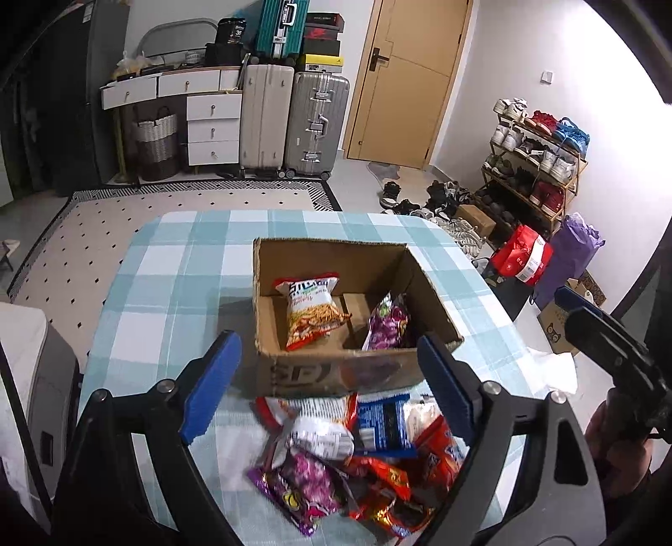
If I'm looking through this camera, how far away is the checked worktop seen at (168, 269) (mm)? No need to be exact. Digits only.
427
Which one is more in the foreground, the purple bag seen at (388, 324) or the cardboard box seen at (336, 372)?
cardboard box
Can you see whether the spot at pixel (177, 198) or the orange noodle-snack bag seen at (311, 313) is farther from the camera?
spot at pixel (177, 198)
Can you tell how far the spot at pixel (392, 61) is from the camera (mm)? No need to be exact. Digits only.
1927
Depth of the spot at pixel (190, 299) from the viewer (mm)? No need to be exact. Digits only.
392
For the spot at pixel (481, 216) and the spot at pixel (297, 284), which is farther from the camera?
spot at pixel (481, 216)
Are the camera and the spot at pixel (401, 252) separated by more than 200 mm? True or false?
true
